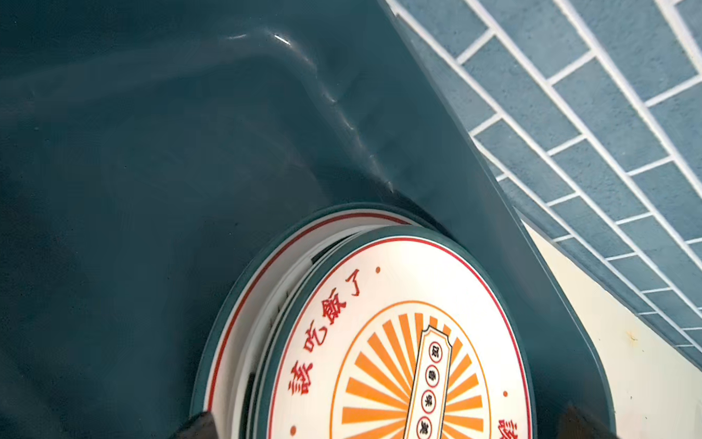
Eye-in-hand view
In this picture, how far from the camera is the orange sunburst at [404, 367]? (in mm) About 192 mm from the camera.
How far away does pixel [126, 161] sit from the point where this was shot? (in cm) Pixel [126, 161] sits about 18.2 cm away.
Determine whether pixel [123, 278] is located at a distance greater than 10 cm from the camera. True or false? true
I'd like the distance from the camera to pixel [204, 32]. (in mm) About 211 mm.
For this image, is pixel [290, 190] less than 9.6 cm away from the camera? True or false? false
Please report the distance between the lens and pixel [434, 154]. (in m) It's roughly 0.231 m from the lens.
